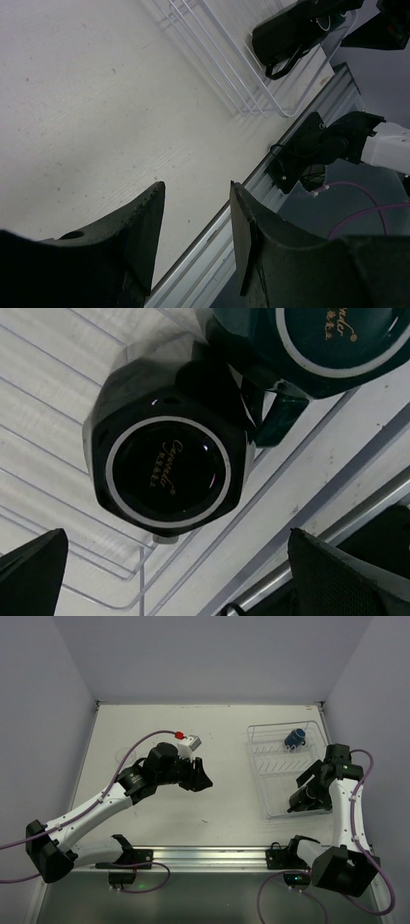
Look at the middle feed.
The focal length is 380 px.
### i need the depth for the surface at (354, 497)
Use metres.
roughly 0.29 m

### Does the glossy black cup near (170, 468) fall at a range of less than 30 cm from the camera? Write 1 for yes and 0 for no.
1

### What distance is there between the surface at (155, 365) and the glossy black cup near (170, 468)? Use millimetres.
roughly 41 mm

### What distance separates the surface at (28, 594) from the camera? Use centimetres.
roughly 11 cm

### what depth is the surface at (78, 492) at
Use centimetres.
roughly 30 cm

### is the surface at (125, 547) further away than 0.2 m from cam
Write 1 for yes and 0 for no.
1

